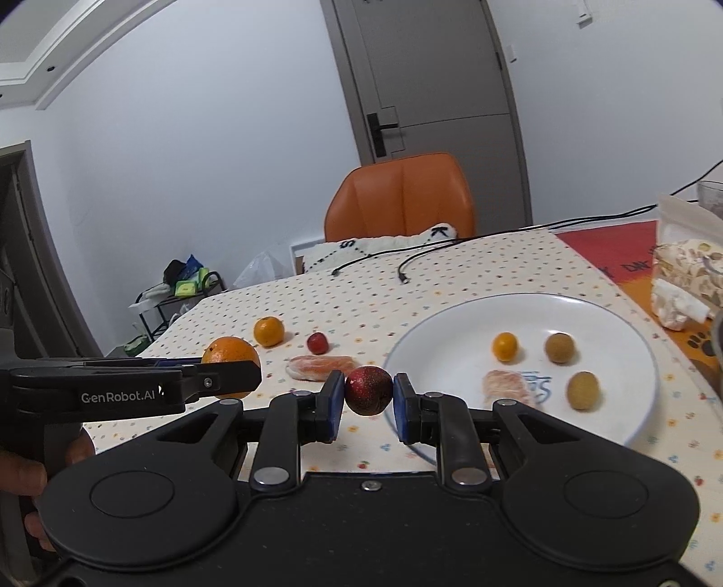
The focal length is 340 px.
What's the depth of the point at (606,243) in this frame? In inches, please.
18 inches
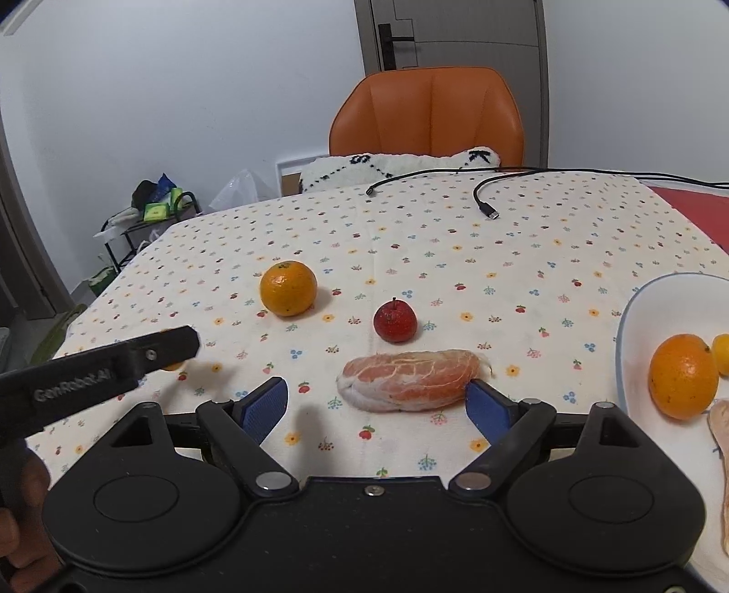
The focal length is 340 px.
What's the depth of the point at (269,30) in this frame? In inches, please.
45 inches
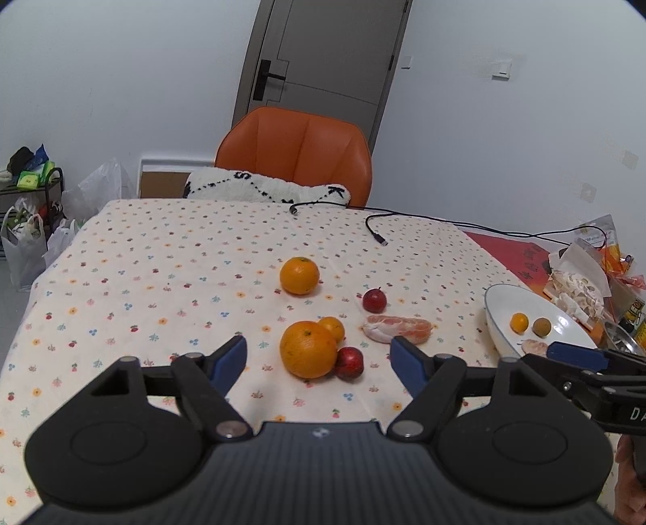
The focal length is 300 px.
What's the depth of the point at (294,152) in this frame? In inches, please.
36 inches
